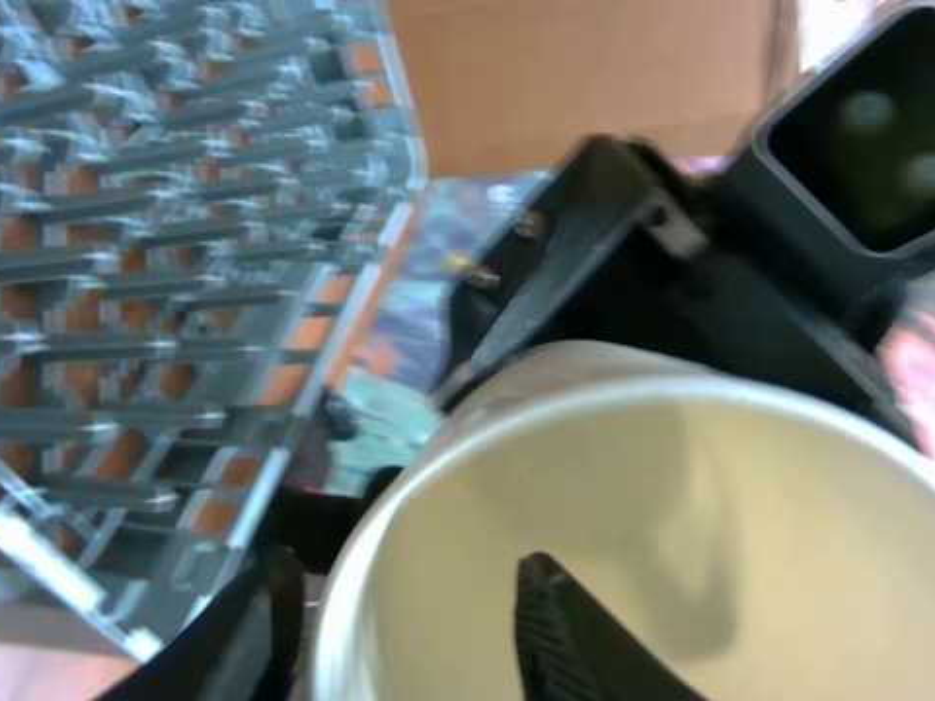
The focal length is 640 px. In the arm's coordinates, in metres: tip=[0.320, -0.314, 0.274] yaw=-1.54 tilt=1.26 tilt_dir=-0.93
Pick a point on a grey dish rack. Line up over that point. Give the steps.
Grey dish rack: pixel (104, 178)
Where the gripper would land: left of the picture
Offset right in the picture ~ 0.176 m
Offset up in the picture ~ 0.170 m
Picture right, in the arm's axes = (cos(yaw), sin(yaw)) = (cos(-1.54), sin(-1.54)) = (0.031, -1.000)
Picture up, in the arm's axes = (-sin(yaw), cos(yaw)) = (1.000, 0.031)
Move = offset right * picture right + offset up * picture up = 0.176 * (0.031, -1.000) + 0.170 * (1.000, 0.031) = (0.175, -0.171) m
Target = tip + move = (0.320, -0.314) + (0.175, -0.171) = (0.495, -0.485) m
Distance to move = sqrt(0.175**2 + (-0.171)**2) = 0.245 m
Lined up to begin with (within 0.02 m)? 0.245 >= 0.02, so no
